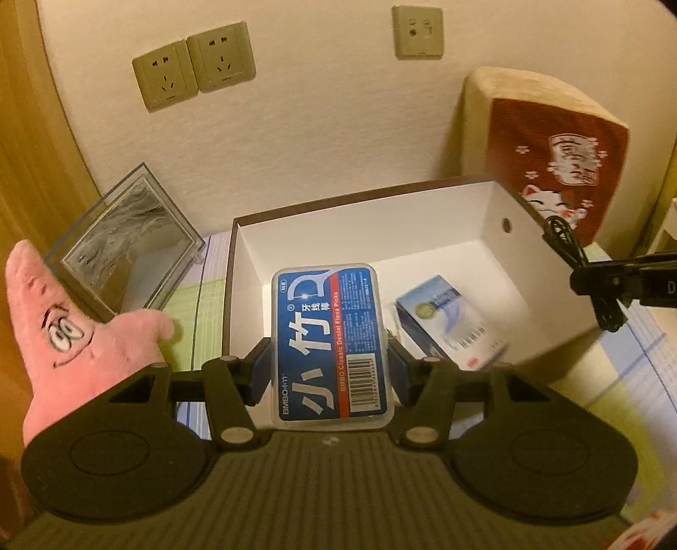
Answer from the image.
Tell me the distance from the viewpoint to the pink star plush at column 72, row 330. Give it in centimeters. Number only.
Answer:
22
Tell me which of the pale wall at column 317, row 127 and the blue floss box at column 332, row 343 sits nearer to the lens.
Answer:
blue floss box
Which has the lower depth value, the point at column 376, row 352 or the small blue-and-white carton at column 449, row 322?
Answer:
point at column 376, row 352
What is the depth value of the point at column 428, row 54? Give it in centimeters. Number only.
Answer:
39
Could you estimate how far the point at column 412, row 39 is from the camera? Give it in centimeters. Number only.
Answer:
38
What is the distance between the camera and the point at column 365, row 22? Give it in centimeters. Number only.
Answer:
35
